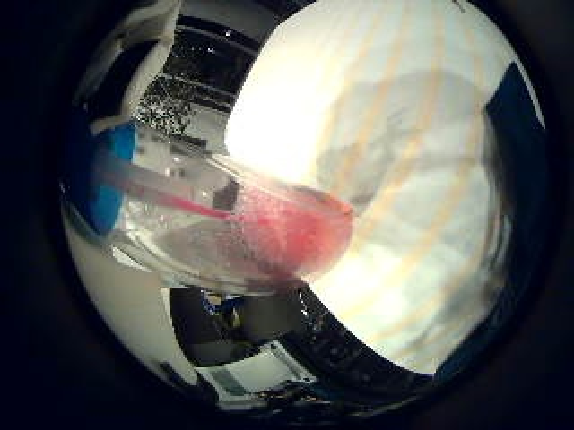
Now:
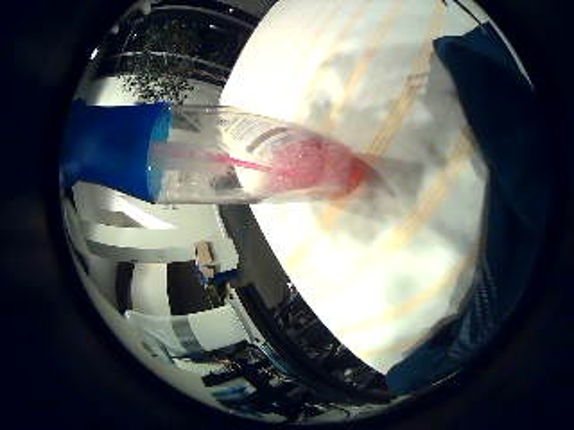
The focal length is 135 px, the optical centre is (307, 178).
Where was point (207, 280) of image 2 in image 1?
[213, 307]
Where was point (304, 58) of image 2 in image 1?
[338, 93]
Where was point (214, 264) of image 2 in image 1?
[220, 292]
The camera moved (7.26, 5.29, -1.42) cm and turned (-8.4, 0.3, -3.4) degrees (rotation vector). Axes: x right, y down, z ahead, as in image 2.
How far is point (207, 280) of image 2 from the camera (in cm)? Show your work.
Match in image 1: (213, 307)
Lens distortion: too large to triangulate
Depth by eye: about 163.4 cm
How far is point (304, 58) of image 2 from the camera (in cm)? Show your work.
Match in image 1: (338, 93)
Lens distortion: too large to triangulate
Depth by eye: about 20.7 cm
